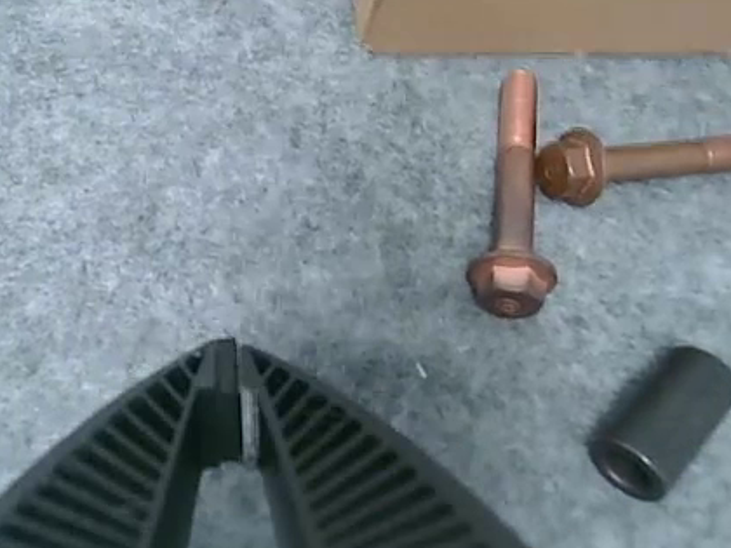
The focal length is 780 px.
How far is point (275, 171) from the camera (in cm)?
20.5
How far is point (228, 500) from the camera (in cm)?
16.8
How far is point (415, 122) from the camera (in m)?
0.220
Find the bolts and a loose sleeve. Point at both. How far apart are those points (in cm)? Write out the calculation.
Bolts: at (510, 200), depth ≈ 20.1 cm
Loose sleeve: at (667, 421), depth ≈ 17.3 cm
Offset across the image ≈ 5.6 cm
Depth offset = 20.1 - 17.3 = 2.8 cm
Total distance = √(offset across the image² + depth offset²) = √(5.6² + 2.8²) = 6.3 cm
